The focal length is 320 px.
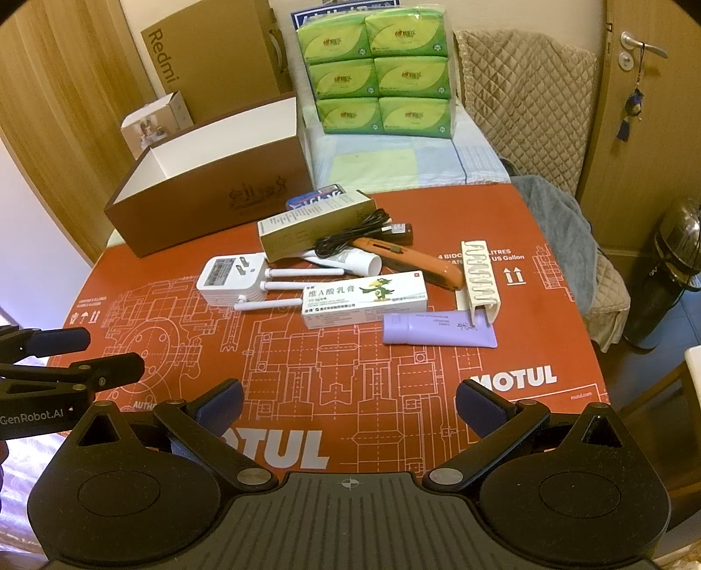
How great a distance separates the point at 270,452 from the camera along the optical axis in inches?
10.64

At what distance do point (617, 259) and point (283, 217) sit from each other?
4.146ft

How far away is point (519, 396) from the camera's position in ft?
0.849

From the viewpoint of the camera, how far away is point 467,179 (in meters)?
0.456

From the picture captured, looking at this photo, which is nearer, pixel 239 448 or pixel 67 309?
pixel 239 448

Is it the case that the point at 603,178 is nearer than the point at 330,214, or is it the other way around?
the point at 330,214

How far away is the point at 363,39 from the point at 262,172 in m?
0.302

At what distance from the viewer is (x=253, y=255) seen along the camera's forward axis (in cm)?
38.4

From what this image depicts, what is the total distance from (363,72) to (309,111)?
0.290 metres

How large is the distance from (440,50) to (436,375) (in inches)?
19.42

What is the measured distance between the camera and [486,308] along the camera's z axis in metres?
0.282

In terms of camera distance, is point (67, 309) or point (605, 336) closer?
point (67, 309)

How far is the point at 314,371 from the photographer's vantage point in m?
0.314

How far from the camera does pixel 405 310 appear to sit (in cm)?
32.1

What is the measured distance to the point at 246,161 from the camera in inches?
15.72

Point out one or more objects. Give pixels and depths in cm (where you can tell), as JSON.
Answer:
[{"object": "ointment carton", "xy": [364, 297], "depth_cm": 32.4}, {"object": "orange utility knife", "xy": [416, 264], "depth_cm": 33.7}, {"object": "brown open box", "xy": [206, 197], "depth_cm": 43.2}, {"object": "black cable", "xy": [355, 236]}, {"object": "purple tube", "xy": [437, 331], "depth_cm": 29.4}, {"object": "tall carton", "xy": [315, 225], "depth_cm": 37.2}]

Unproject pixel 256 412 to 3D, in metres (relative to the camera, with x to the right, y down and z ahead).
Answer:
(-0.090, 0.106, 0.297)

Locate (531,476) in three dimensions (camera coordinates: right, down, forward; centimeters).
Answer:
(3.6, 3.5, 5.2)
